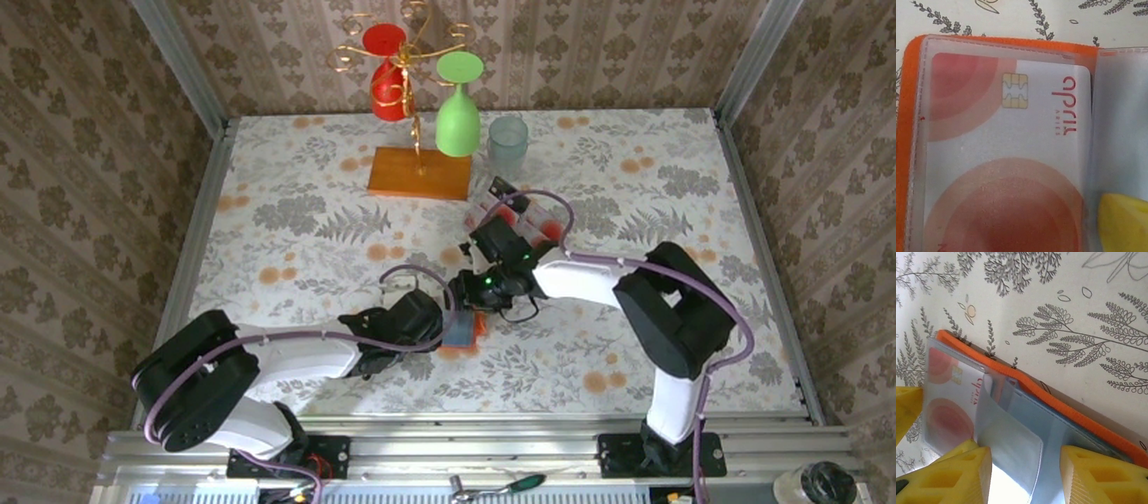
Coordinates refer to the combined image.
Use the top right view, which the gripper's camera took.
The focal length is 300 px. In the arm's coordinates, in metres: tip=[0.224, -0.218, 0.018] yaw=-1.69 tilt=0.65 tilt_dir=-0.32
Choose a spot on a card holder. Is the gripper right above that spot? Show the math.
Card holder: pixel (898, 148)
Where the gripper would land: (984, 211)
Gap right in the picture ≈ -0.027 m
Gap up in the picture ≈ 0.020 m
Picture right, in the arm's axes = (cos(yaw), sin(yaw)) = (cos(-1.69), sin(-1.69)) = (-0.119, -0.993)
Picture up, in the arm's axes = (-sin(yaw), cos(yaw)) = (0.993, -0.119)
Move = gap right × picture right + gap up × picture up = -0.027 × (-0.119, -0.993) + 0.020 × (0.993, -0.119) = (0.023, 0.024) m
Target = tip + move = (0.224, -0.218) + (0.023, 0.024) = (0.247, -0.194) m
Distance to move = √(0.023² + 0.024²) = 0.033 m
Lined up (within 0.02 m)? 0.033 ≥ 0.02, so no
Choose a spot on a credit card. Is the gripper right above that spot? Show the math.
Credit card: pixel (999, 148)
Where the gripper would land: (984, 211)
Gap right in the picture ≈ 0.005 m
Gap up in the picture ≈ 0.020 m
Picture right, in the arm's axes = (cos(yaw), sin(yaw)) = (cos(-1.69), sin(-1.69)) = (-0.119, -0.993)
Picture up, in the arm's axes = (-sin(yaw), cos(yaw)) = (0.993, -0.119)
Move = gap right × picture right + gap up × picture up = 0.005 × (-0.119, -0.993) + 0.020 × (0.993, -0.119) = (0.019, -0.007) m
Target = tip + move = (0.224, -0.218) + (0.019, -0.007) = (0.243, -0.225) m
Distance to move = √(0.019² + (-0.007)²) = 0.02025 m
Lined up (within 0.02 m)? 0.02025 ≥ 0.02, so no
